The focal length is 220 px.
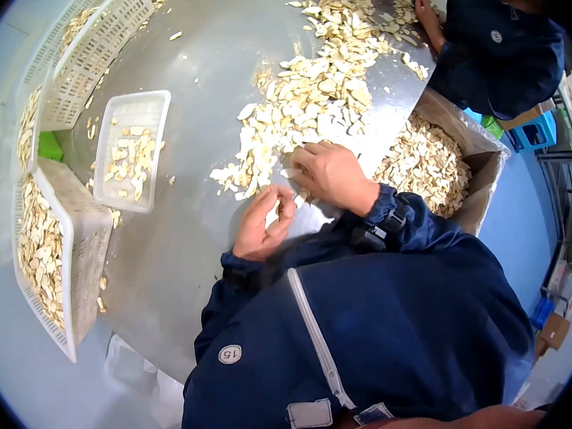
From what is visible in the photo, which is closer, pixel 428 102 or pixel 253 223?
pixel 253 223

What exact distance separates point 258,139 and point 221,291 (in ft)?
0.935

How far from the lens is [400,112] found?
37.9cm

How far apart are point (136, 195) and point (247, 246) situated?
0.899 feet

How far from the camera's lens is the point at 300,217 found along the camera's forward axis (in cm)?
40.6

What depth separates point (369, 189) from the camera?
304 mm

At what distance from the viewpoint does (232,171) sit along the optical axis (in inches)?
15.75

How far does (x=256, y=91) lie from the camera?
15.11 inches

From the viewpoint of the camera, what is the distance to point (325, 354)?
16.4 cm

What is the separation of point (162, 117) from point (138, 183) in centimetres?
15.2

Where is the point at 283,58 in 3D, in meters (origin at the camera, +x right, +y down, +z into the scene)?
(-0.002, -0.321, 0.370)

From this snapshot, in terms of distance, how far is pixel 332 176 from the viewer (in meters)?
0.312

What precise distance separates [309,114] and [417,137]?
0.445 meters

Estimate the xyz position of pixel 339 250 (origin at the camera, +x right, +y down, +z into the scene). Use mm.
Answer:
(90, 62, 363)

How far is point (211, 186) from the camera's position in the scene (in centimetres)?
40.5

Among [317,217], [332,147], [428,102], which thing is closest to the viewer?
[332,147]

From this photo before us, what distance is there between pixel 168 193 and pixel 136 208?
0.297 feet

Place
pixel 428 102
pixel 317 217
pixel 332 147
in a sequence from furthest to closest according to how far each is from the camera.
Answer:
1. pixel 428 102
2. pixel 317 217
3. pixel 332 147

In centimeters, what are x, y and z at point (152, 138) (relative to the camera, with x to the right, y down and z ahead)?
(-28.3, -16.1, 38.4)

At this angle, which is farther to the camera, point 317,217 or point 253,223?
point 317,217

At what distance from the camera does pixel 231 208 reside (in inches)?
16.10

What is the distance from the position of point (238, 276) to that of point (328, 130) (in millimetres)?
311
